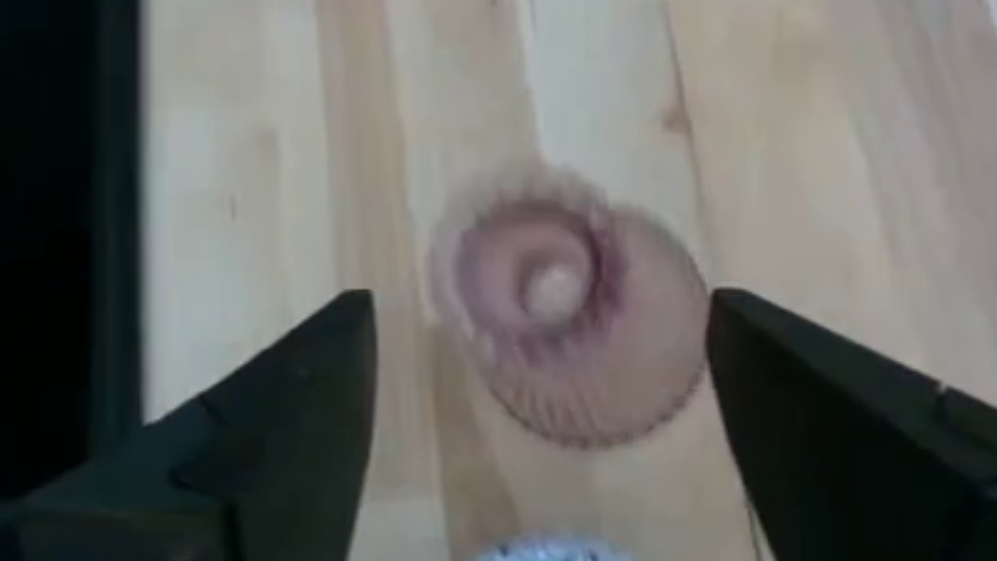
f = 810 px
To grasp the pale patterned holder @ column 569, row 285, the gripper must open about 8.9 centimetres.
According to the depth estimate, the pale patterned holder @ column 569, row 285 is 23.4 centimetres from the camera.
